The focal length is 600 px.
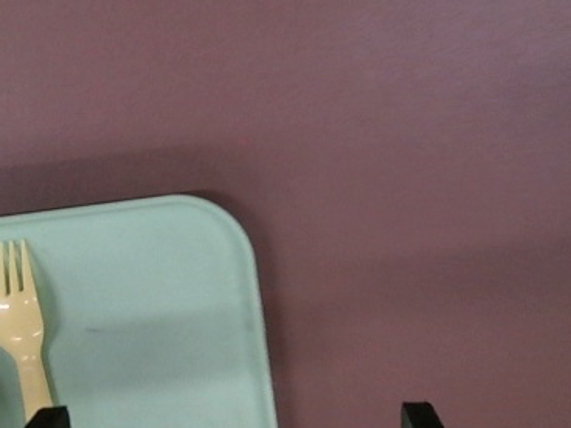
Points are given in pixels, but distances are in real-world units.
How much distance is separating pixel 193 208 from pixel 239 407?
0.10 m

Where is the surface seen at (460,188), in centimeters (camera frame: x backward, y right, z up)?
(-27.8, 8.0, 1.2)

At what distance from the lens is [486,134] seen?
27.4 centimetres

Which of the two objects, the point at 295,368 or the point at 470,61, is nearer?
the point at 470,61

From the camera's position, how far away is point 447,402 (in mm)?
297

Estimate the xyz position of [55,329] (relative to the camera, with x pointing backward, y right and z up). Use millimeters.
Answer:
(-284, -110, -55)

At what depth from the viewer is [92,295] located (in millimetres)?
282

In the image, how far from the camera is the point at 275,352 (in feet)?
0.95

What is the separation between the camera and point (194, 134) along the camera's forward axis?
271 millimetres

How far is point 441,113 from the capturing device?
0.27 metres

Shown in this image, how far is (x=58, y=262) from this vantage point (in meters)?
0.28

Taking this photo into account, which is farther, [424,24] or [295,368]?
[295,368]

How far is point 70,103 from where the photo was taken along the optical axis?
0.876 feet

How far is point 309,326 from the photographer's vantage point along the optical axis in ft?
0.95

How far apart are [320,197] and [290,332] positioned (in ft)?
0.22

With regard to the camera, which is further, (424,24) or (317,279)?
(317,279)

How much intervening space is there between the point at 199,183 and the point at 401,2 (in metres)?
0.12

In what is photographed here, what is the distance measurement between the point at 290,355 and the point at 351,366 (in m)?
0.03

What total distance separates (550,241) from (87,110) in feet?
0.73

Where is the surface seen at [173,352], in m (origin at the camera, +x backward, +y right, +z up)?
(-0.288, -0.054, -0.066)

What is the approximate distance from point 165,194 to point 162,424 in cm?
11.3
